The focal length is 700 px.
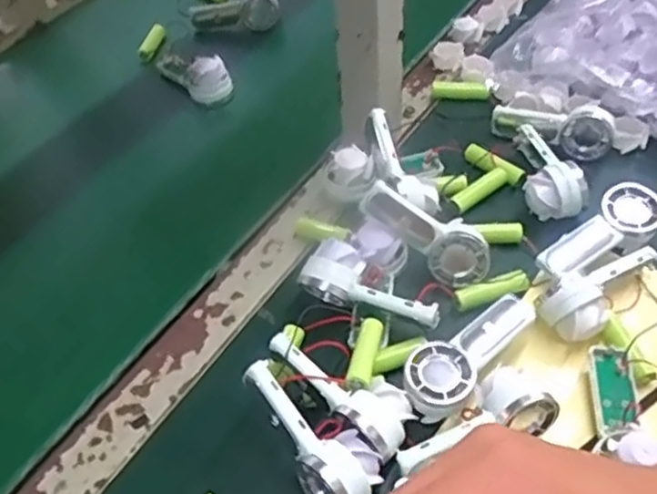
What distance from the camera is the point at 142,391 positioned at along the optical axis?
0.443 m

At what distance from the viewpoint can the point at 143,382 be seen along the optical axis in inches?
17.58

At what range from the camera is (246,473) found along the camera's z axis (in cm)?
39.8

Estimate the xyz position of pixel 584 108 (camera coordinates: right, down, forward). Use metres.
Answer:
(0.198, -0.107, 0.543)

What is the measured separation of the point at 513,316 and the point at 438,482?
0.206 m

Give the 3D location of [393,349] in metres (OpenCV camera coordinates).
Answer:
(0.041, 0.064, 0.440)

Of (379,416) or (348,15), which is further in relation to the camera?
(348,15)

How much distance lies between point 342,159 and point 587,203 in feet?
0.579

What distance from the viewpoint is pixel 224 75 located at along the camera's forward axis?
637 millimetres

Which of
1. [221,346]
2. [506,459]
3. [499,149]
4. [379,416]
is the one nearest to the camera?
[506,459]

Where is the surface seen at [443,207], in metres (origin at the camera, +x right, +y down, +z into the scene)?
(0.083, -0.028, 0.505)

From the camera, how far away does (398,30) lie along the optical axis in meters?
0.503

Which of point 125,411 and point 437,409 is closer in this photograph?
point 437,409

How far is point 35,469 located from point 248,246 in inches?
7.97

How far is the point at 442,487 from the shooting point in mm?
231

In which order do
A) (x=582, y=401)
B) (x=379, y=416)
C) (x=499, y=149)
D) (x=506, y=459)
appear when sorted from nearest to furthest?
(x=506, y=459) → (x=379, y=416) → (x=582, y=401) → (x=499, y=149)

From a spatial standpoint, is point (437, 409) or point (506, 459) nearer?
point (506, 459)

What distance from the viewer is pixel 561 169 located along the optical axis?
1.622 feet

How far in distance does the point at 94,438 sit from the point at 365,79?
309mm

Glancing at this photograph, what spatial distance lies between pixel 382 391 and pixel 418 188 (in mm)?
165

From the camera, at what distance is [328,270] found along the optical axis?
44.2cm

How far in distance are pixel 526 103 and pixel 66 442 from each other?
0.420m

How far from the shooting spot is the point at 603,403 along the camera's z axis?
0.405 meters
